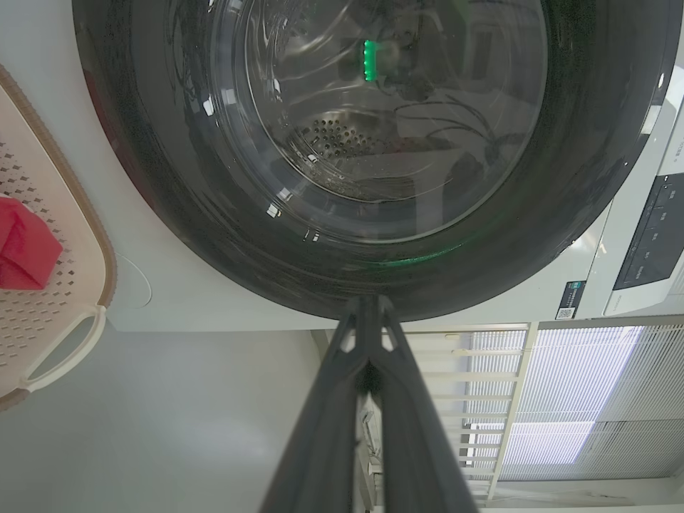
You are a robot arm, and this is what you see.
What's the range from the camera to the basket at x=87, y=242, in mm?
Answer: 445
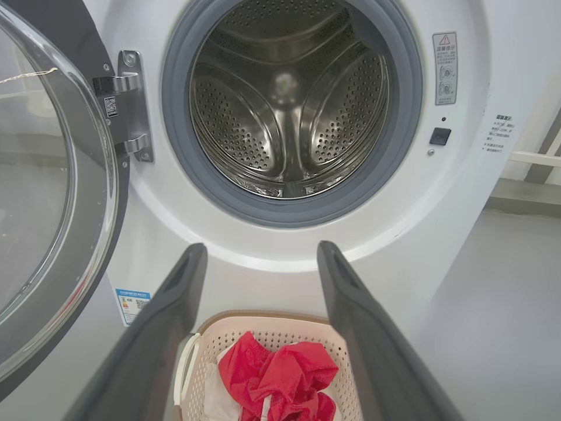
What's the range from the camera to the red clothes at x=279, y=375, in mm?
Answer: 430
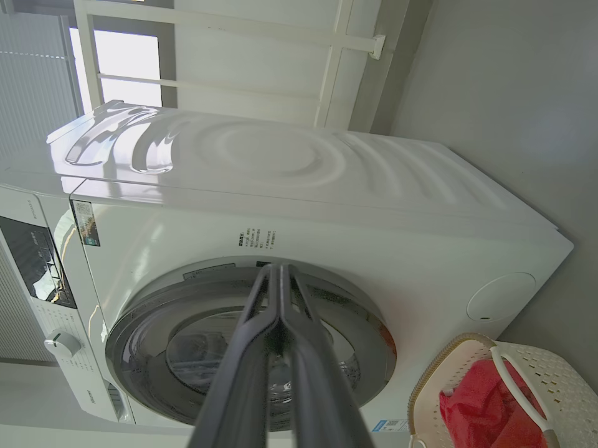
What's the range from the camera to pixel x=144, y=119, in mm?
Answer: 646
